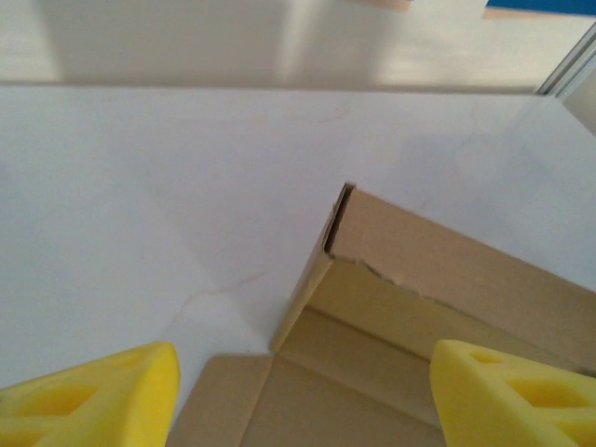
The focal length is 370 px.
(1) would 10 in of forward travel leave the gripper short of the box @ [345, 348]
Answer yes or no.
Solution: No.
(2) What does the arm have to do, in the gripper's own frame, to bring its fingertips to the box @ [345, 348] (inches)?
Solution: Right: 1.5 in, then down: 6.4 in, then forward: 6.6 in.
